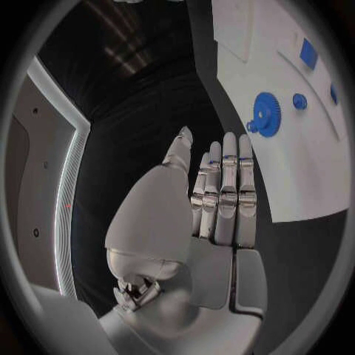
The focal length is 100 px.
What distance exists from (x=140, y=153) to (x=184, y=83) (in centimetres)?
80.4

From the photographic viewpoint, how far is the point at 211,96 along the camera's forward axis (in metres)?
0.378

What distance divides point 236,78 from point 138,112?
43.92 inches

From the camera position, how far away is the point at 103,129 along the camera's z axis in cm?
111.3

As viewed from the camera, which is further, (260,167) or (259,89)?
(260,167)

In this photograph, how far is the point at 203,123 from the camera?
834mm

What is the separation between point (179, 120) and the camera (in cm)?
88.2

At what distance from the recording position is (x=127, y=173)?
2.881 feet

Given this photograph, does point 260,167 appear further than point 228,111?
No

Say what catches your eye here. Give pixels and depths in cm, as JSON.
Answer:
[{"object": "gear", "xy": [264, 112], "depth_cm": 11.2}]

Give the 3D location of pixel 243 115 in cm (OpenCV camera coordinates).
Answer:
(15.3, -12.1, 20.0)

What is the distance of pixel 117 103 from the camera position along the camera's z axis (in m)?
1.144

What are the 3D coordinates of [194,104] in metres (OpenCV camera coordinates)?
(0.149, -0.575, 0.891)

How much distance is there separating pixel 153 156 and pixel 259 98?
82.5 centimetres

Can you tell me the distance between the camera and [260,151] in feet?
0.553

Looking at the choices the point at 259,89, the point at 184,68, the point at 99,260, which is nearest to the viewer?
the point at 259,89

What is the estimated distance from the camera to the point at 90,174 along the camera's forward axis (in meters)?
1.003

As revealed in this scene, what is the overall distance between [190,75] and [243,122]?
1182 mm
